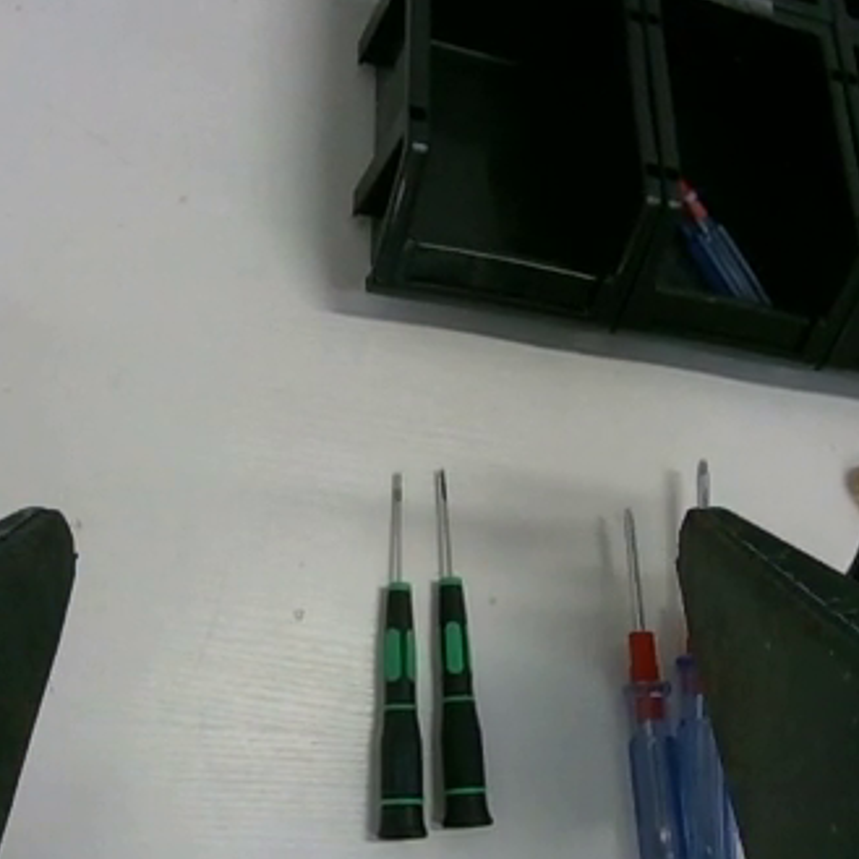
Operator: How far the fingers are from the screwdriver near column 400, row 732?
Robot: 25.9 cm
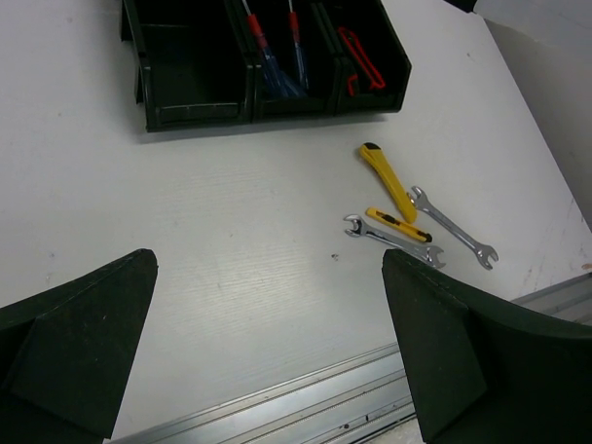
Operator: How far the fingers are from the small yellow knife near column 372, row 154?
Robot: 40.4 cm
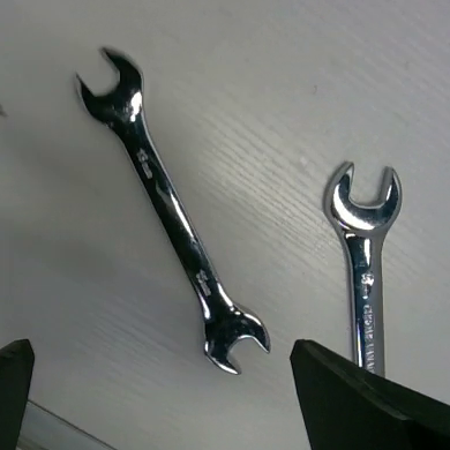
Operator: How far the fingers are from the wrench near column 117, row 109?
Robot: 11.0 cm
